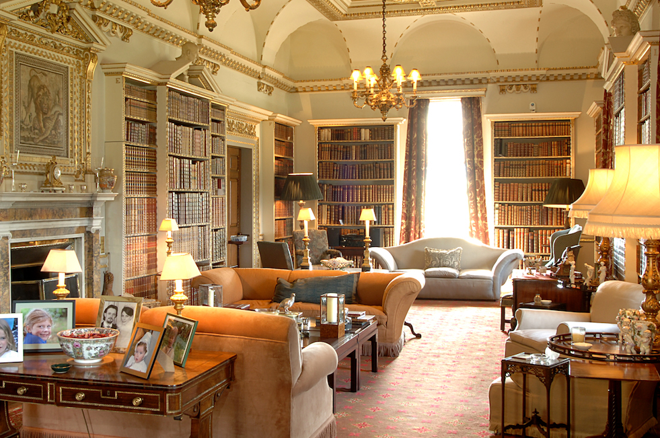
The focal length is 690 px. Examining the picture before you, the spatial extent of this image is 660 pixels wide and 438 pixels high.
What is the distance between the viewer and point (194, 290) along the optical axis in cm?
733

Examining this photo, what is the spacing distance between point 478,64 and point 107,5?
7754 millimetres

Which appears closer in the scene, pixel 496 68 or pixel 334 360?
pixel 334 360

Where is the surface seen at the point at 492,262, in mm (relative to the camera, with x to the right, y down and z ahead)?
(2640, 711, 11668)

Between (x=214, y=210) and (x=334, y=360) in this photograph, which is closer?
(x=334, y=360)

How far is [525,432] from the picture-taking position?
4.88 metres

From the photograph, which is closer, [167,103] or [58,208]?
[58,208]

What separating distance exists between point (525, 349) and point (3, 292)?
4.13 metres

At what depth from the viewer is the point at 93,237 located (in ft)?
22.0

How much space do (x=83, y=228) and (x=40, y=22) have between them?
197 centimetres

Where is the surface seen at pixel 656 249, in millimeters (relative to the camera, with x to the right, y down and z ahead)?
(1745, 163, 3900)

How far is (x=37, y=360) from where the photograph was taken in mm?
3592

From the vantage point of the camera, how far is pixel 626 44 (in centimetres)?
708

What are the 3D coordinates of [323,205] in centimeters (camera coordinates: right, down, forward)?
(-14, -26, 1349)

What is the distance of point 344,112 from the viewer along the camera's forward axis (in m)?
13.4

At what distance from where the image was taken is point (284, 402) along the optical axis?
3.94 meters

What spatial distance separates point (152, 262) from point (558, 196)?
269 inches

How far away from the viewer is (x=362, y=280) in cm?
778

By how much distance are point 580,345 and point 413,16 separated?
877 centimetres

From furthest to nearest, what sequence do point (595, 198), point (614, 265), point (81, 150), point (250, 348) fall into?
point (614, 265) → point (81, 150) → point (595, 198) → point (250, 348)

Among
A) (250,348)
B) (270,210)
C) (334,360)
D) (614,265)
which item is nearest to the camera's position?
(250,348)

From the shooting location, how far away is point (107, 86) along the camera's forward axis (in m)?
7.03

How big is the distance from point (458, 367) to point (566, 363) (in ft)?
7.58
